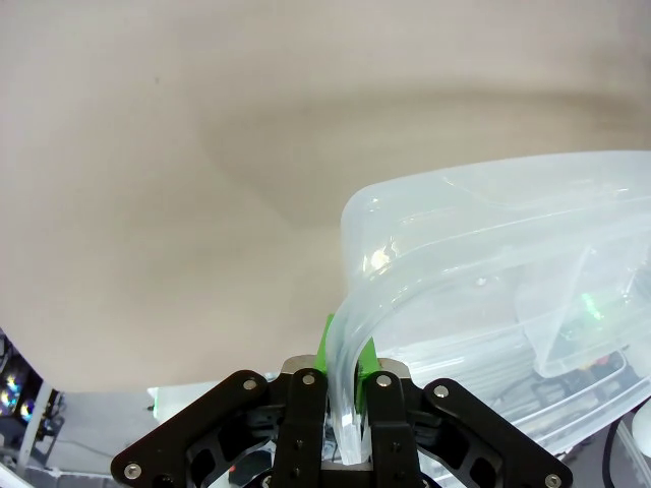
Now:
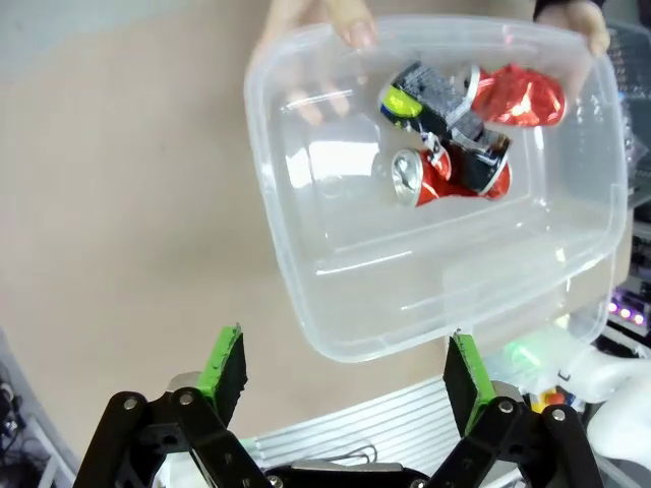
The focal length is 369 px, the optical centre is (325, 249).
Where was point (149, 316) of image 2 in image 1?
[103, 223]
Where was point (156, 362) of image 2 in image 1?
[119, 284]
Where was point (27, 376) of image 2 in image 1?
out of view
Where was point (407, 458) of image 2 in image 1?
hidden
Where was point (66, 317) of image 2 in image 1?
[6, 227]
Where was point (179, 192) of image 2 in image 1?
[140, 35]
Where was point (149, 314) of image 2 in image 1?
[103, 220]
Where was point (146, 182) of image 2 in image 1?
[93, 25]
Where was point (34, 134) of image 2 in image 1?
out of view
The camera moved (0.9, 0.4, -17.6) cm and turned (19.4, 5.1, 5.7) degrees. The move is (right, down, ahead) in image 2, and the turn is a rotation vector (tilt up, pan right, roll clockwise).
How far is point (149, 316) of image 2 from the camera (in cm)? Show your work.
In image 1: (103, 223)
Lens distortion: too large to triangulate
Estimated depth ≈ 42.9 cm
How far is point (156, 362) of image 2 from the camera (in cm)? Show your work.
In image 1: (119, 284)
Lens distortion: too large to triangulate
Estimated depth ≈ 44.4 cm
